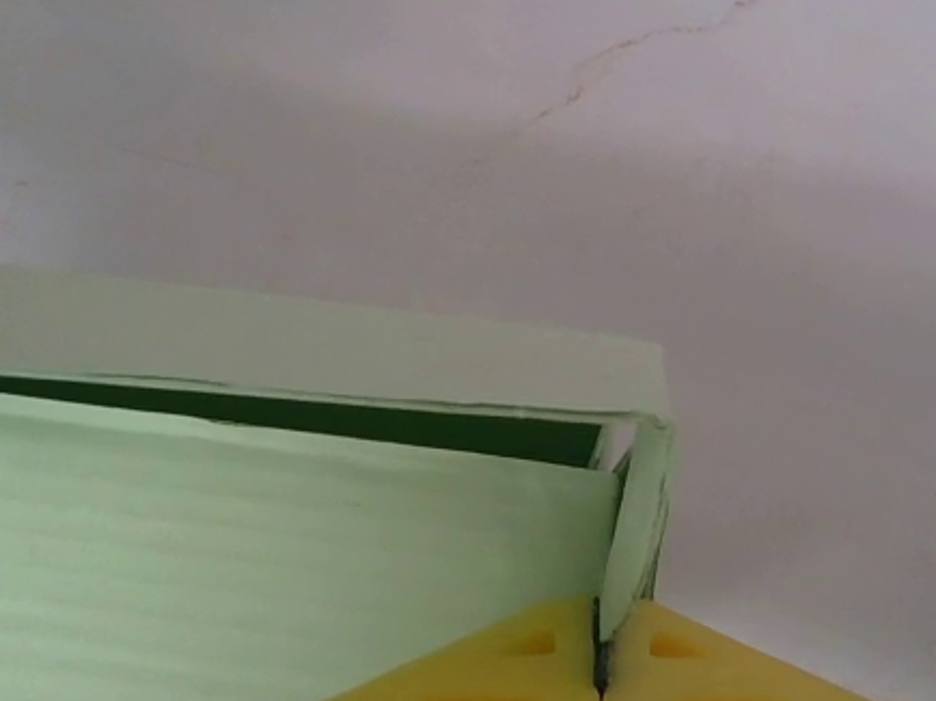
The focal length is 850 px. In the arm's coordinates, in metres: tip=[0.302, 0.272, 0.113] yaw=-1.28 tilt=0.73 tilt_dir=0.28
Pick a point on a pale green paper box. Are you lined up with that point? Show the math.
Pale green paper box: pixel (201, 507)
Where the gripper would land if lowered straight down: (599, 608)
Offset right in the picture: about -0.048 m
Offset up in the picture: about 0.014 m
Picture right, in the arm's axes = (cos(yaw), sin(yaw)) = (cos(-1.28), sin(-1.28)) = (0.287, -0.958)
Picture up, in the arm's axes = (-sin(yaw), cos(yaw)) = (0.958, 0.287)
Move = offset right * picture right + offset up * picture up = -0.048 * (0.287, -0.958) + 0.014 * (0.958, 0.287) = (0.000, 0.050) m
Target = tip + move = (0.302, 0.272) + (0.000, 0.050) = (0.302, 0.322) m
Length of the move = sqrt(0.000^2 + 0.050^2) = 0.050 m
Lined up (within 0.02 m)? 0.050 >= 0.02, so no
